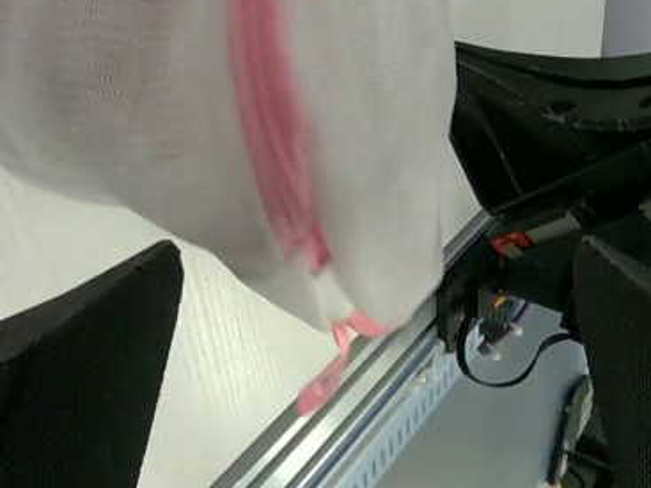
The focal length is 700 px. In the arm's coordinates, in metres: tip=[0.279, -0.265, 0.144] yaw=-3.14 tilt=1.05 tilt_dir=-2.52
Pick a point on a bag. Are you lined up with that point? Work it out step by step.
Bag: at (265, 41)
Where the gripper would land if it went straight down: (339, 241)
Offset right in the image ≈ -0.016 m
Offset up in the image ≈ 0.046 m
Image right, in the arm's axes = (cos(yaw), sin(yaw)) = (cos(-3.14), sin(-3.14)) = (-1.000, -0.002)
Image up, in the arm's axes = (-sin(yaw), cos(yaw)) = (0.002, -1.000)
Move = offset right × image right + offset up × image up = -0.016 × (-1.000, -0.002) + 0.046 × (0.002, -1.000) = (0.016, -0.046) m
Goal = tip + move = (0.279, -0.265) + (0.016, -0.046) = (0.295, -0.311) m
Distance to move = √(0.016² + (-0.046)²) = 0.049 m
Lined up (within 0.02 m)? 0.049 ≥ 0.02, so no
